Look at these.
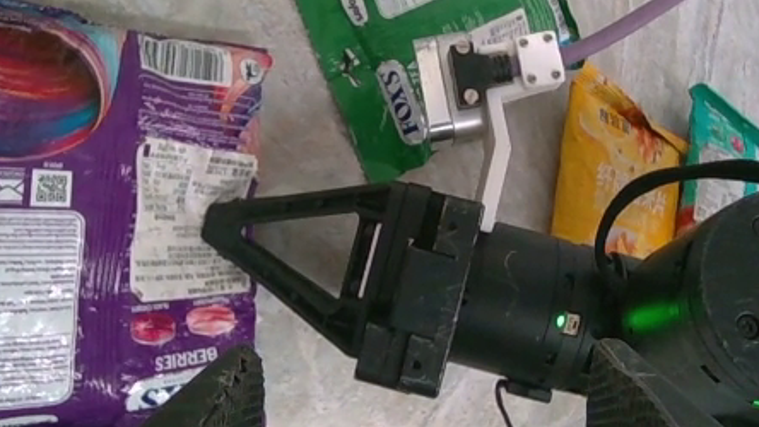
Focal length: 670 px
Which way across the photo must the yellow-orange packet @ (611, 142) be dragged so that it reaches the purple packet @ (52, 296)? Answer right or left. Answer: left
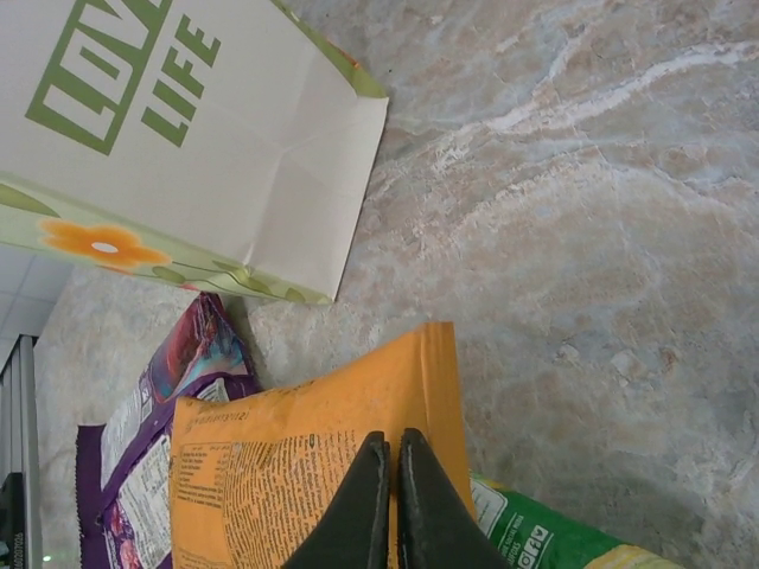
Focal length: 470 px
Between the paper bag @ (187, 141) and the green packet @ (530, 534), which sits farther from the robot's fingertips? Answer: paper bag
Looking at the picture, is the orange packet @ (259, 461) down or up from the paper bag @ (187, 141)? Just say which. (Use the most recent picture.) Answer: down
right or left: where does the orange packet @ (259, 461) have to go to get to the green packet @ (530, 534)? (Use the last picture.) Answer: right
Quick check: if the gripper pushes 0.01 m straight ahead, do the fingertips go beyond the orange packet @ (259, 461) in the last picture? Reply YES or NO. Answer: NO
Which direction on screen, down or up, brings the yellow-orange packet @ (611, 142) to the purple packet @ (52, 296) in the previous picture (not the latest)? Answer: down
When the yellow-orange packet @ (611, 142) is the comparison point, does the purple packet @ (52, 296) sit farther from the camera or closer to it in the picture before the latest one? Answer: closer
